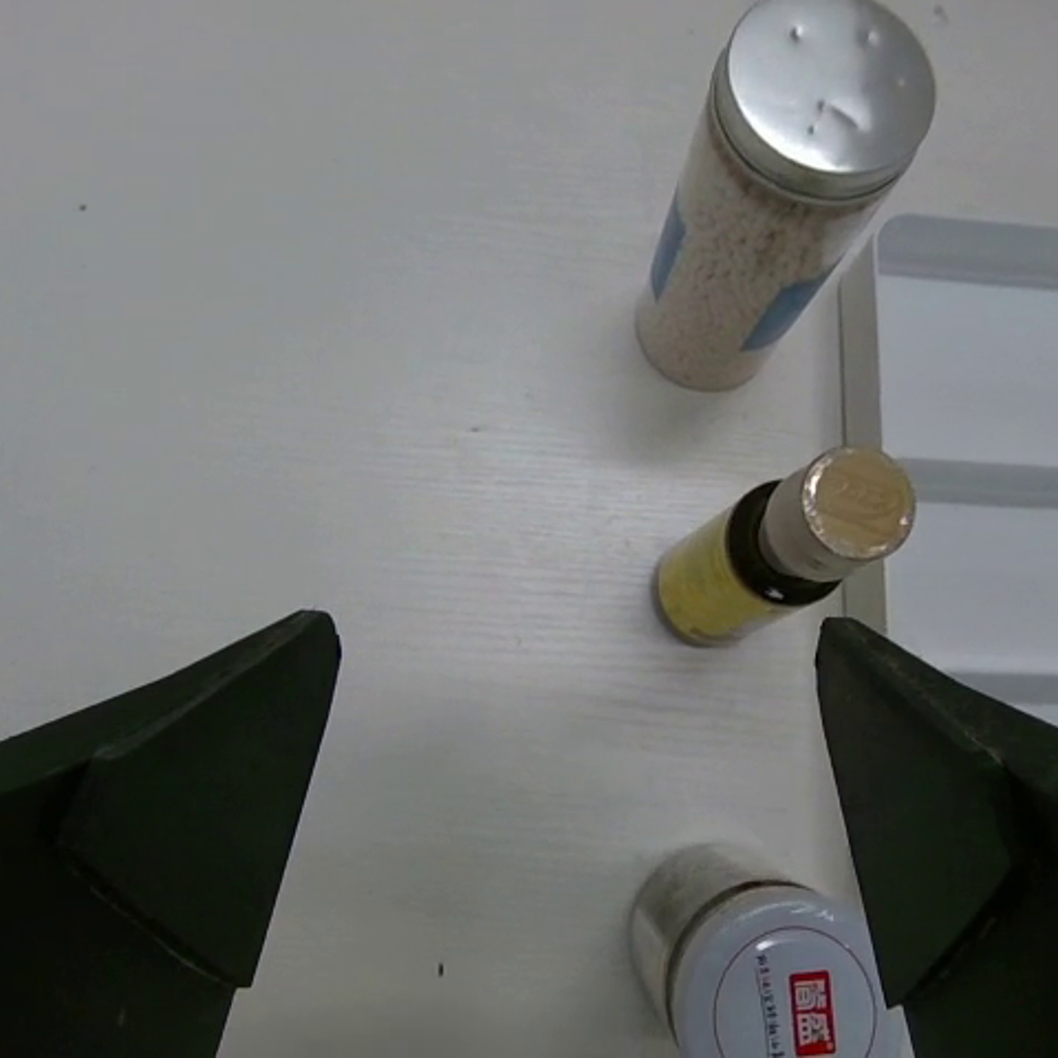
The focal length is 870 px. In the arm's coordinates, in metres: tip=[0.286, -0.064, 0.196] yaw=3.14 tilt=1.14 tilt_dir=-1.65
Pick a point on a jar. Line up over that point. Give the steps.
Jar: at (818, 115)
Going straight down, the gripper lands at: (517, 701)
Error right in the picture ≈ 0.066 m
Error up in the picture ≈ 0.139 m
Picture right, in the arm's axes = (cos(yaw), sin(yaw)) = (cos(3.14), sin(3.14)) = (-1.000, 0.002)
Picture up, in the arm's axes = (-sin(yaw), cos(yaw)) = (-0.002, -1.000)
Move = error right × picture right + error up × picture up = 0.066 × (-1.000, 0.002) + 0.139 × (-0.002, -1.000) = (-0.066, -0.139) m
Target = tip + move = (0.286, -0.064) + (-0.066, -0.139) = (0.220, -0.203) m
Length of the move = √((-0.066)² + (-0.139)²) = 0.154 m
Already lined up (within 0.02 m)? 0.154 ≥ 0.02, so no
